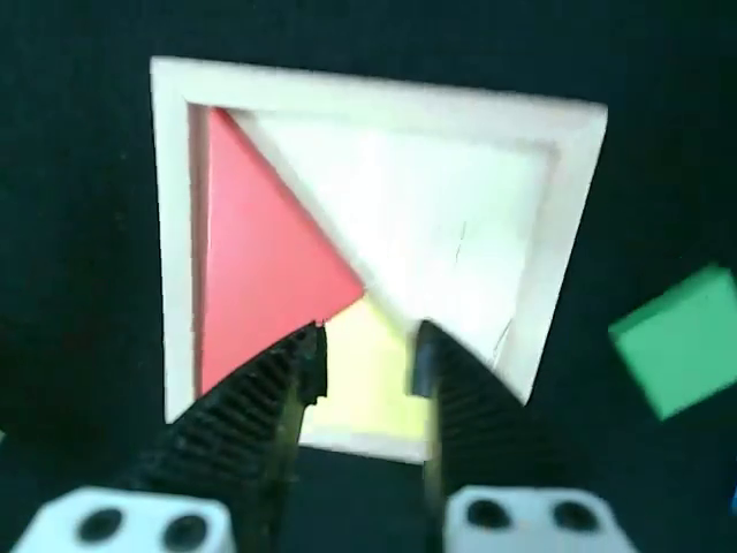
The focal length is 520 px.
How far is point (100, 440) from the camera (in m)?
0.201
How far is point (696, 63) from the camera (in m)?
0.141
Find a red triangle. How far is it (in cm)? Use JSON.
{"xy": [259, 265], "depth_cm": 16.7}
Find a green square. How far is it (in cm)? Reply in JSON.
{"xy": [679, 340], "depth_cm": 16.3}
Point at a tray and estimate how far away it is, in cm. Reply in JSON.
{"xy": [173, 230], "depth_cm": 16.3}
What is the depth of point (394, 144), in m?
0.151
